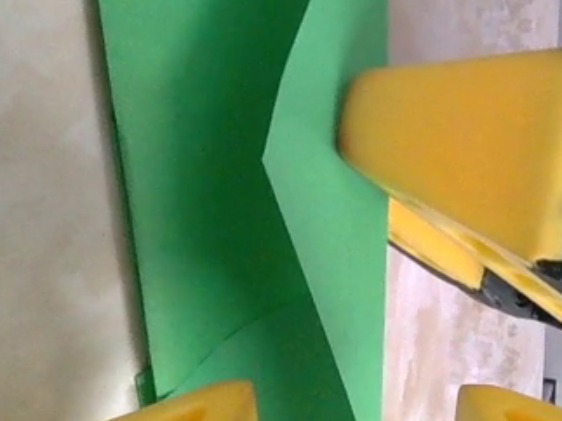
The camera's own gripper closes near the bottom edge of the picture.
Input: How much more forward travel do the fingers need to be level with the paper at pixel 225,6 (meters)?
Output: 0.046 m.
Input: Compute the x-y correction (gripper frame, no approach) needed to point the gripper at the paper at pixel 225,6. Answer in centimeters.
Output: Left: 2.2 cm, up: 4.6 cm.
